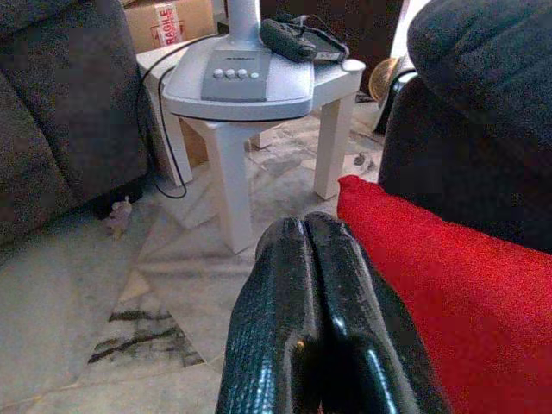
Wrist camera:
From the camera's point of view, which is nearer: the spot at pixel (68, 380) or the spot at pixel (141, 230)?
Answer: spot at pixel (68, 380)
What is the Euclidean distance between the white desk seen at (332, 86) and the spot at pixel (275, 107) in centimeters?
Answer: 18.4
Along the viewing direction, how far away is the white desk seen at (332, 86) in centimeters?
Answer: 62.4
The spot at pixel (159, 282) is how far from the camera in centimeters?
Answer: 72.4
camera to the spot at pixel (159, 47) distance pls
(Unit: centimeters)
Answer: 76.0
